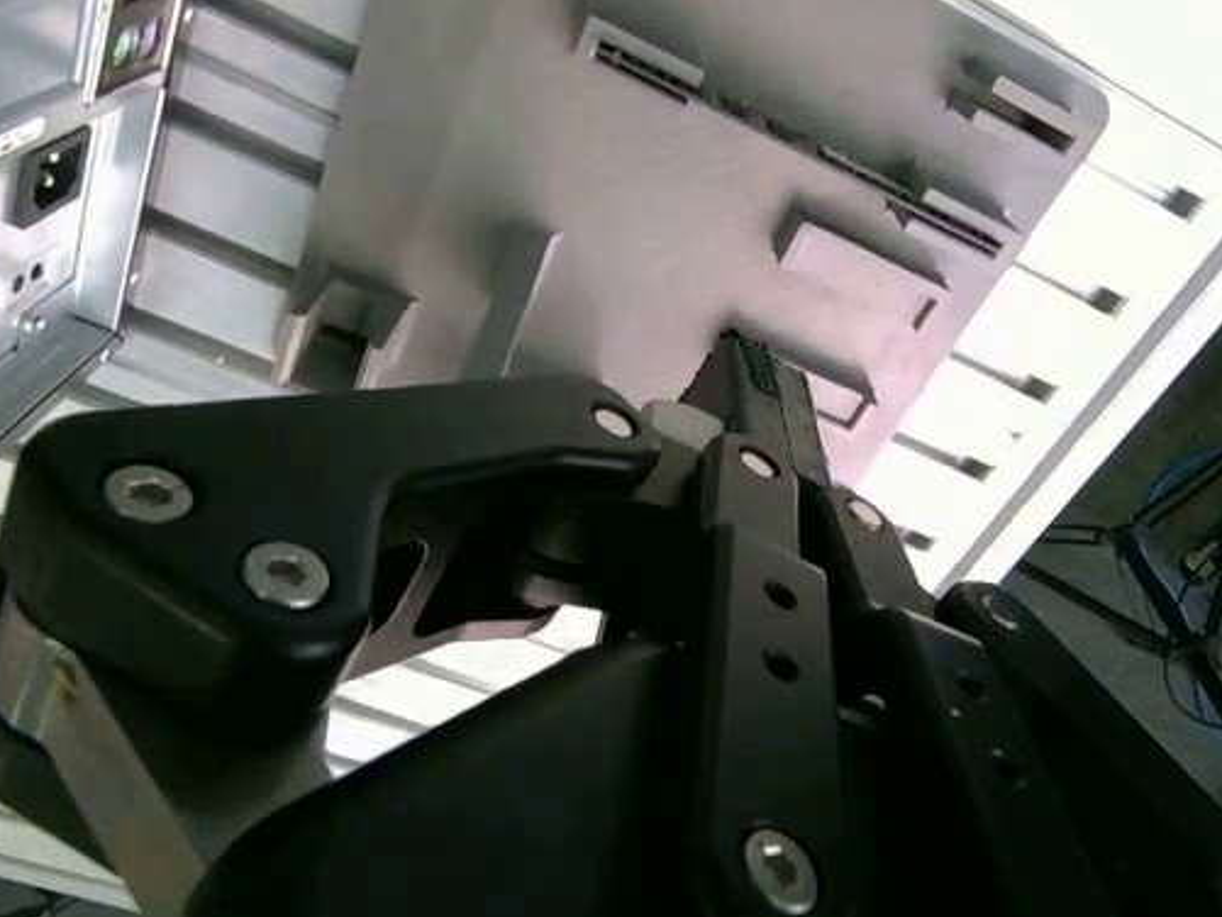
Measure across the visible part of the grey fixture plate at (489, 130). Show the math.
True size ≈ 22.2 cm
Edge pixels: (351, 90), (1032, 226)
Size in pixels = √((1032 - 351)² + (226 - 90)²) = 694 px
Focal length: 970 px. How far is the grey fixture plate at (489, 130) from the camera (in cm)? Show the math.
Depth = focal length × true size / size in pixels = 970 × 22.2 / 694 = 31.0 cm
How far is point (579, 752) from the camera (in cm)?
7.8
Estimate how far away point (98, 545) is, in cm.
7.1
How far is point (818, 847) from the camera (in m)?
0.069
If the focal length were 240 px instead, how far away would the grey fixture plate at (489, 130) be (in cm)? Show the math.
Depth = focal length × true size / size in pixels = 240 × 22.2 / 694 = 7.7 cm
